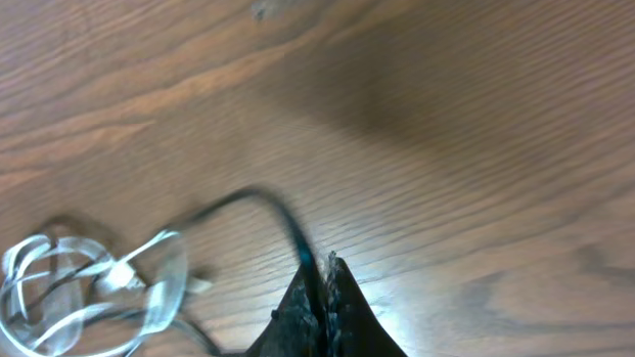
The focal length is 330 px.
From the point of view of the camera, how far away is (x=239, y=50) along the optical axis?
23.7 cm

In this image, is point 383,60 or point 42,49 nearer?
point 383,60

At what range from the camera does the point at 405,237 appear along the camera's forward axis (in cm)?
22.1

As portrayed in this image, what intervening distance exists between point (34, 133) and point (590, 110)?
15.78 inches

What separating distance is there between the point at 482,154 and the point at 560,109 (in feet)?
0.178

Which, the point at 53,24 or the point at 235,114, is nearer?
the point at 235,114

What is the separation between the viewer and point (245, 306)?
0.779ft

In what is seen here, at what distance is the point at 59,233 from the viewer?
259mm

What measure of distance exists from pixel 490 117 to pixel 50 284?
350 millimetres

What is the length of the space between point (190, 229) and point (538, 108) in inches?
9.81

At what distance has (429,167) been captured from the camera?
0.717 ft

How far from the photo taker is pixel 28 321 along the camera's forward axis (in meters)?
0.264

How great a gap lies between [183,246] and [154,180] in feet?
0.176

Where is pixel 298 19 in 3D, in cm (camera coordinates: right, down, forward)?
(-1.4, -11.1, 23.1)

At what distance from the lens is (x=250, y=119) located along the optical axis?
9.30 inches

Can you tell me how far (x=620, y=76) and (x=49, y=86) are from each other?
1.320 feet

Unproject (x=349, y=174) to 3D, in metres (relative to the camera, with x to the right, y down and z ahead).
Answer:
(0.022, -0.003, 0.226)

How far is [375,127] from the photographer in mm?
224

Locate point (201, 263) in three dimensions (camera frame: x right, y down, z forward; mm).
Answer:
(-85, 62, 242)

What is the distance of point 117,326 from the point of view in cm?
25.2

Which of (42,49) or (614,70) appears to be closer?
(614,70)
